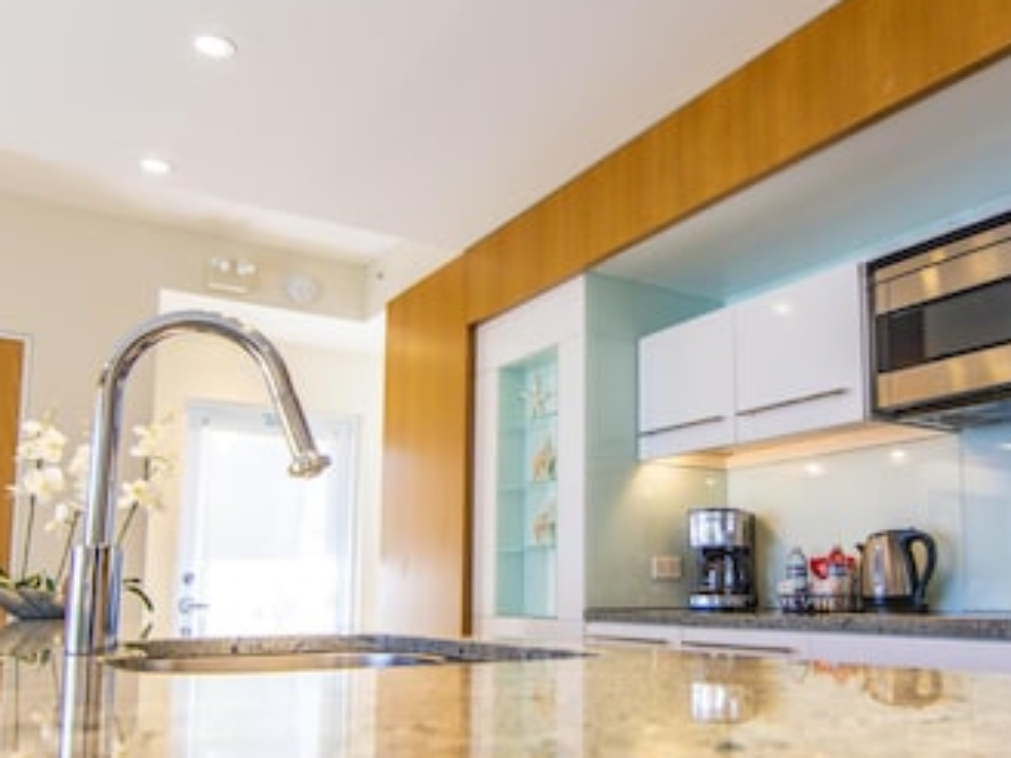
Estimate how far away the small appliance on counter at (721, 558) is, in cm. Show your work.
Edge pixels: (721, 506), (723, 611)
Real size ≈ 31.6 cm
Size in pixels = √((723 − 721)² + (611 − 506)²) = 105 px
Focal length ≈ 970 px
Depth = focal length × real size / size in pixels = 970 × 31.6 / 105 = 291.9 cm
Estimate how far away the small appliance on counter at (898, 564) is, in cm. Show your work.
Edge pixels: (898, 528), (898, 611)
Real size ≈ 21.3 cm
Size in pixels = 611 − 528 = 83 px
Depth = focal length × real size / size in pixels = 970 × 21.3 / 83 = 248.9 cm
